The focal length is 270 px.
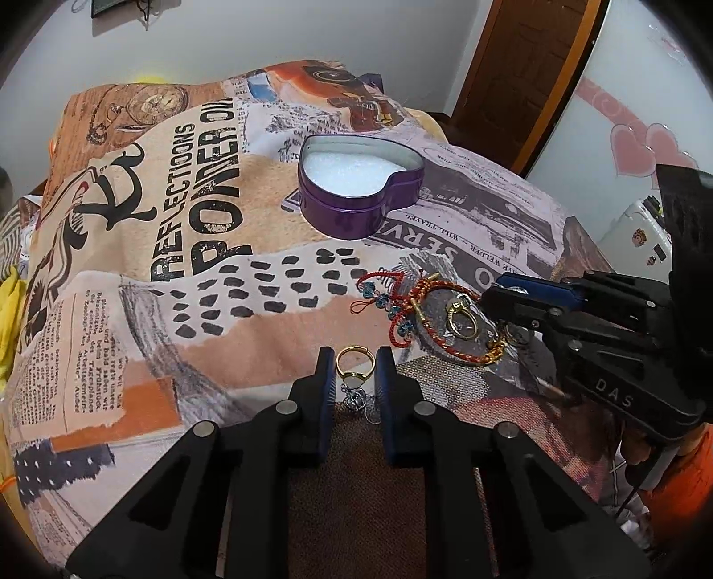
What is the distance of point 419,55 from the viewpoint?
126.6 cm

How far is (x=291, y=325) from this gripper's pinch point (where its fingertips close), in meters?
0.036

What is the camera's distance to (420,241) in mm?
180

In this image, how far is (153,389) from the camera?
8.1 cm

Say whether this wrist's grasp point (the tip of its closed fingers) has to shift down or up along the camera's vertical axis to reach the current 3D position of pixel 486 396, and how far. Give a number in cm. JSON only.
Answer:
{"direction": "down", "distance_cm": 2.0}

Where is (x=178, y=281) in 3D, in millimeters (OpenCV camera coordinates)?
(-105, -3, 137)

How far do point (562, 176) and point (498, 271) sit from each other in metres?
1.114

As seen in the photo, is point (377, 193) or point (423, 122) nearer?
point (377, 193)

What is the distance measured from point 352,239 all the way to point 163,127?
0.262m

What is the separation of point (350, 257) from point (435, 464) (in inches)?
5.23

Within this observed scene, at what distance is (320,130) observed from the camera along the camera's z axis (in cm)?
27.2

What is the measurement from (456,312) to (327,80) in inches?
24.69

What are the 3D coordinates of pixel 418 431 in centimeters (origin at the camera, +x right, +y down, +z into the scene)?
(1.8, 4.2, 7.1)

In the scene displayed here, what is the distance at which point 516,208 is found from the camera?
0.738ft

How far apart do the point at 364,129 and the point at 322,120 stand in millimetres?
69

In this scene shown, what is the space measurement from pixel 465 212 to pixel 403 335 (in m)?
0.126

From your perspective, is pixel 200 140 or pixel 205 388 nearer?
pixel 205 388

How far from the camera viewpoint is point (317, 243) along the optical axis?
0.175 m

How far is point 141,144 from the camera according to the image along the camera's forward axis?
0.188 metres

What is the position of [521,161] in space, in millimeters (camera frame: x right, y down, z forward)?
(724, -554, 963)

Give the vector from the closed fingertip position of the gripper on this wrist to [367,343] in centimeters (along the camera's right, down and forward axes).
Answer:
(0.5, -0.7, 0.4)

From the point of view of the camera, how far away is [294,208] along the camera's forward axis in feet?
0.640

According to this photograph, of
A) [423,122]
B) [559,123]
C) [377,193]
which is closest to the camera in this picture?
[377,193]

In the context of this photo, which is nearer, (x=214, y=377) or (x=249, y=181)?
(x=214, y=377)

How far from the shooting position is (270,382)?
0.337ft

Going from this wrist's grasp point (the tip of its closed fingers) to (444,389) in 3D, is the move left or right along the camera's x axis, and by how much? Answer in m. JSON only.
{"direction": "right", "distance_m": 0.042}

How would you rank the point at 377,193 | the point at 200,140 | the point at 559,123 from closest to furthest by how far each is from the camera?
1. the point at 377,193
2. the point at 200,140
3. the point at 559,123
